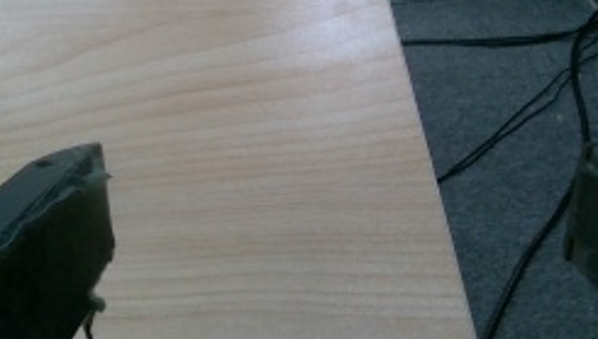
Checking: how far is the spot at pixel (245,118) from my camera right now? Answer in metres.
0.17 metres
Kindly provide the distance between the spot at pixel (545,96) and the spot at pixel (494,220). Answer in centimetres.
33 centimetres
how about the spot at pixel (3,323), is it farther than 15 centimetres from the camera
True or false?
false
